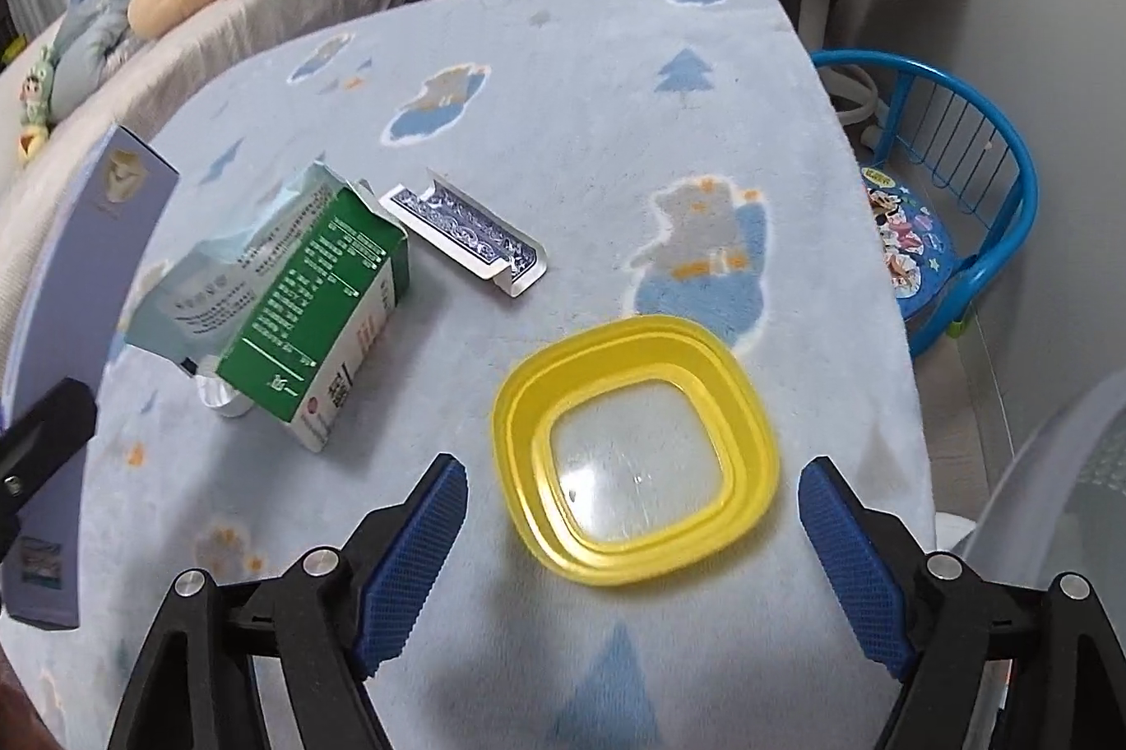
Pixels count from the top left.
The yellow lid at x=634, y=449 is approximately 0.072 metres in width.
